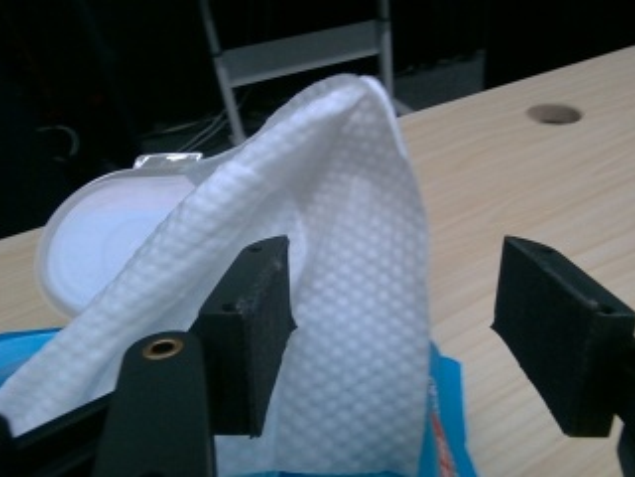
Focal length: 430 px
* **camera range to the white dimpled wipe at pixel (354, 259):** 115 mm
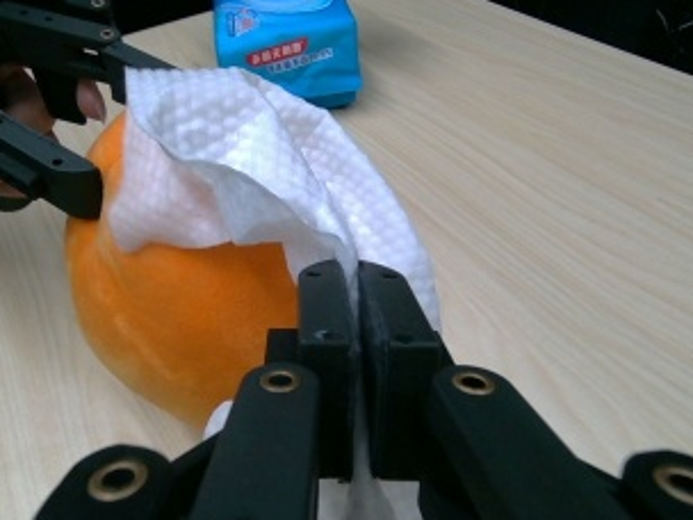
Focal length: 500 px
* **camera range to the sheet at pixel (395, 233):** 127 mm
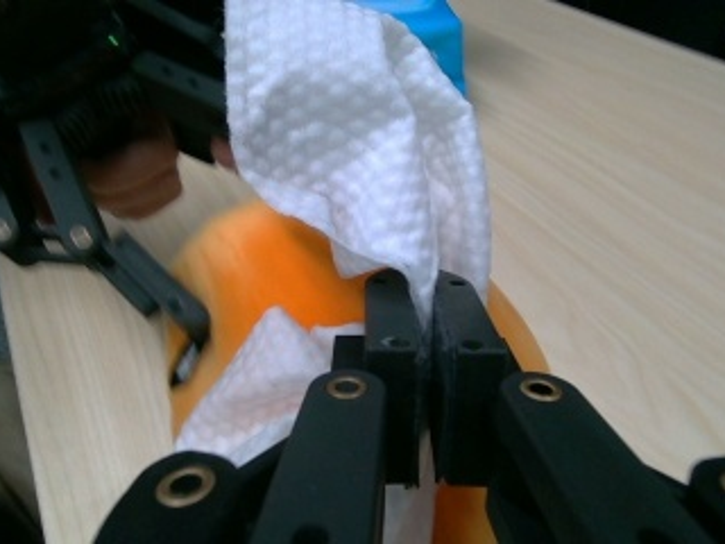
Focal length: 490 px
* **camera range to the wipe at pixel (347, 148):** 99 mm
